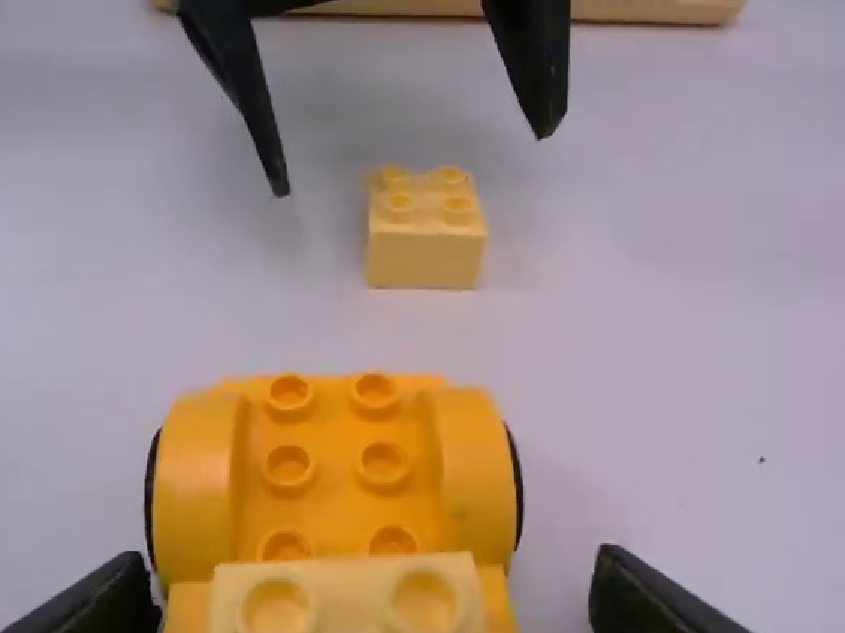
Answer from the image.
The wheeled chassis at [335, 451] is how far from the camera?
Approximately 102 mm.
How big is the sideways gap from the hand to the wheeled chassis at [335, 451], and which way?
Close to 6 mm left.
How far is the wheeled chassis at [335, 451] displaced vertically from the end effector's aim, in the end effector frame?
15 mm up relative to the gripper axis.
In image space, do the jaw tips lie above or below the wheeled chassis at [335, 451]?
The jaw tips appear below the wheeled chassis at [335, 451] in the picture.
